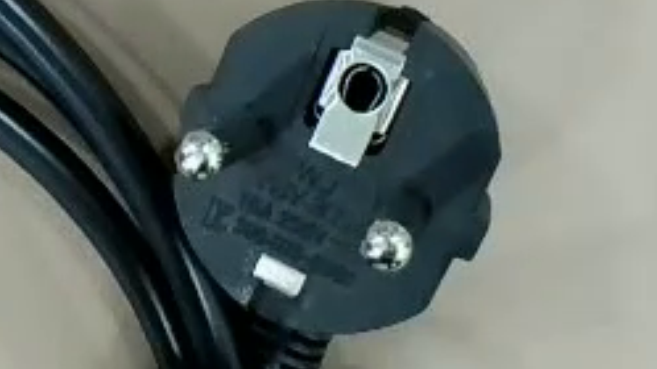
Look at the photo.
> Planning a pinch grasp on the round plug: how wide is it in centimetres?
About 3.5 cm, judging by the image.
> Say the depth of the round plug. Report lengths in centimetres.
Estimated at 10.2 cm.
